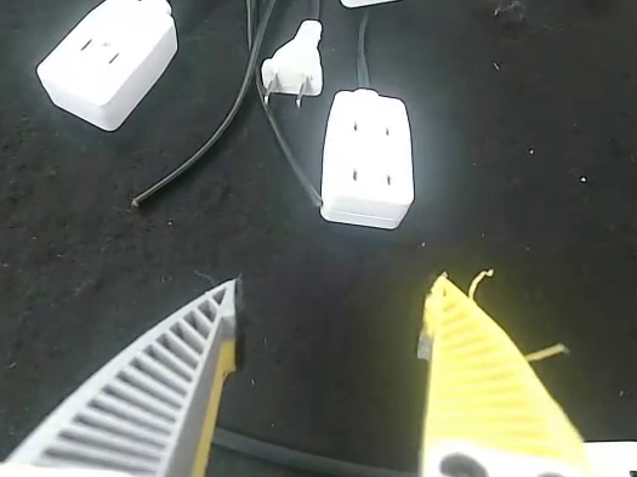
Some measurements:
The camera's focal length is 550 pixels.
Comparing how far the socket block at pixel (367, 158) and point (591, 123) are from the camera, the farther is point (591, 123).
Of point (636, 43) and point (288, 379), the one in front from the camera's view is point (288, 379).
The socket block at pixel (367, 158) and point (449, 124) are 0.058m apart.
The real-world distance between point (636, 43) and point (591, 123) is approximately 0.063m.
